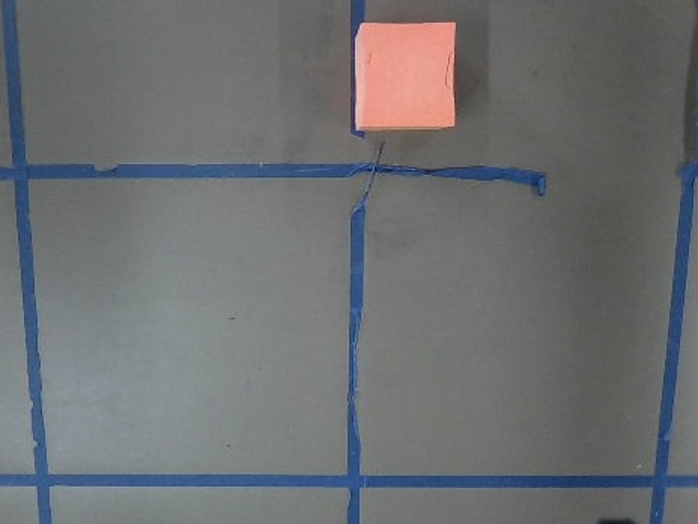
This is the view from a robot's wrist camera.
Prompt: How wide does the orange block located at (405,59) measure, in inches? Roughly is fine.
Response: About 2in.

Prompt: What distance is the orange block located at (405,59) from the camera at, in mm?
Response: The depth is 432mm.

